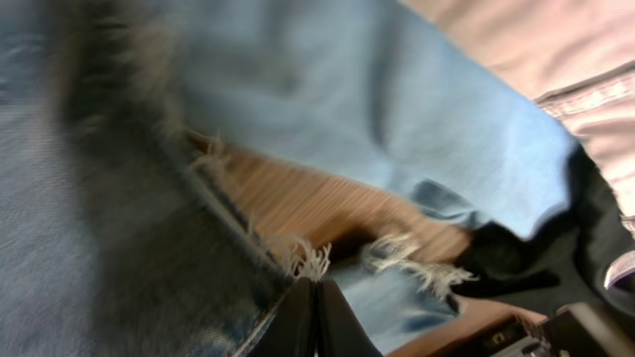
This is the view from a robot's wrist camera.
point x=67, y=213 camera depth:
4.3in
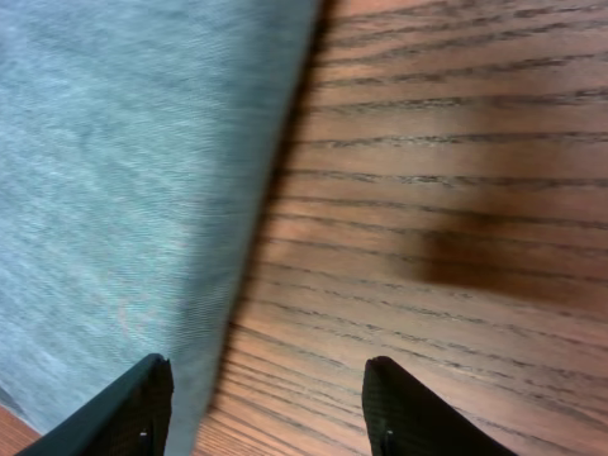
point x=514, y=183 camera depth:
4.1in
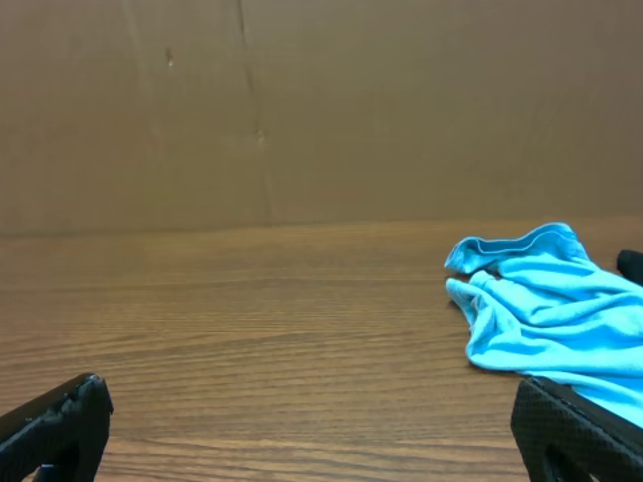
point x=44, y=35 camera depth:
21.4in
